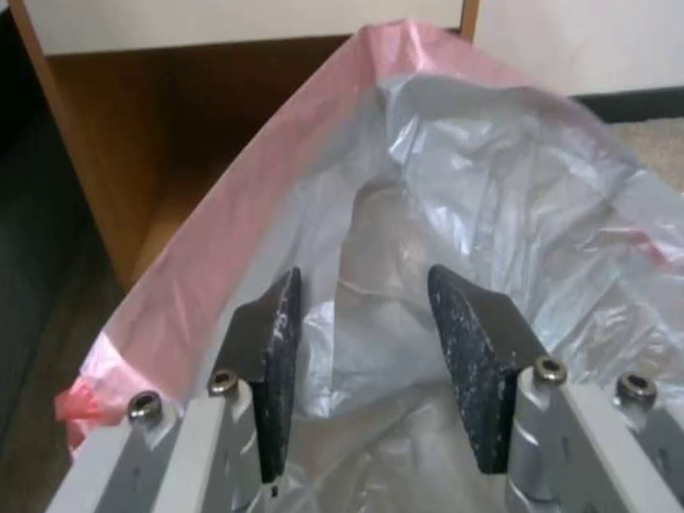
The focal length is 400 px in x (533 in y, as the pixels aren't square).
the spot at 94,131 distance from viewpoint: 418 millimetres
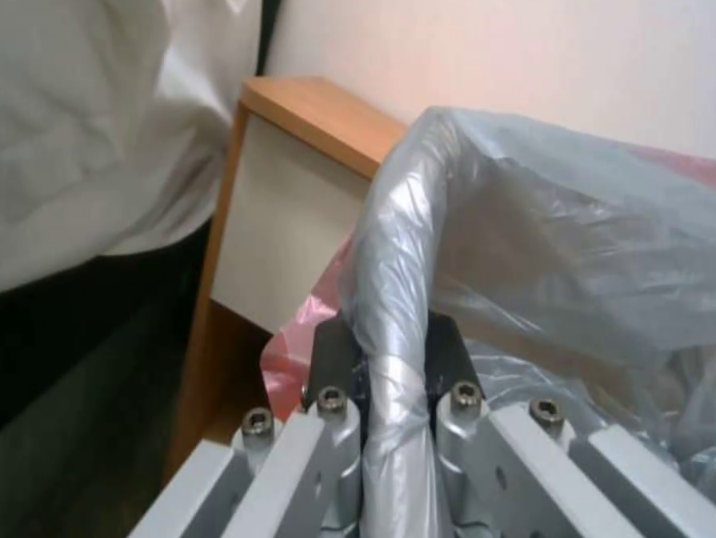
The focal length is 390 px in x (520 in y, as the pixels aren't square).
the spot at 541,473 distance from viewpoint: 74 millimetres
